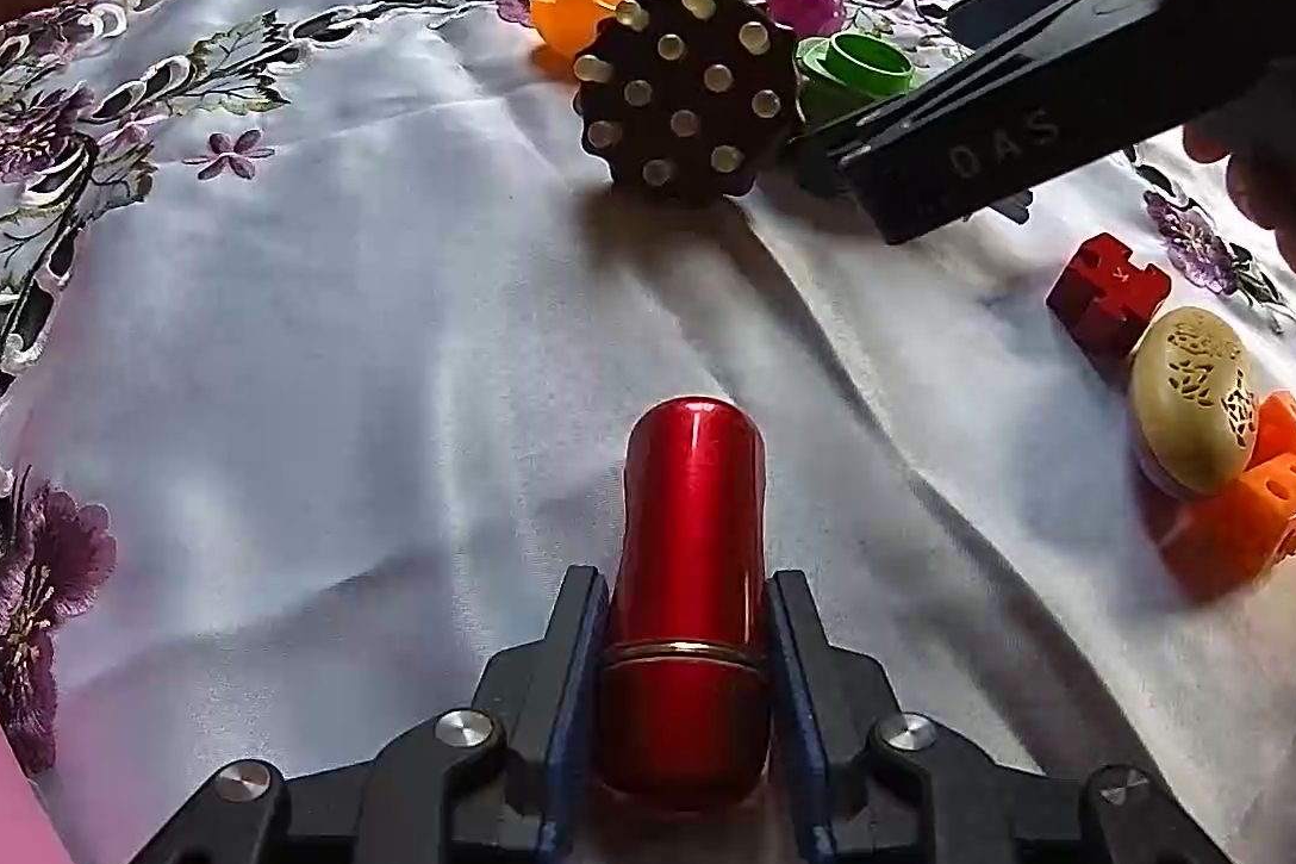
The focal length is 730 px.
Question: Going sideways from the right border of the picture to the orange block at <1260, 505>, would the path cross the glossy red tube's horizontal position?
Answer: No.

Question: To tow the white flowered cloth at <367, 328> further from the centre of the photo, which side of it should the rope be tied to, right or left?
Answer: Left.

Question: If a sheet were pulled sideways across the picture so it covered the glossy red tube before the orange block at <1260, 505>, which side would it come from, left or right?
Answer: Left.

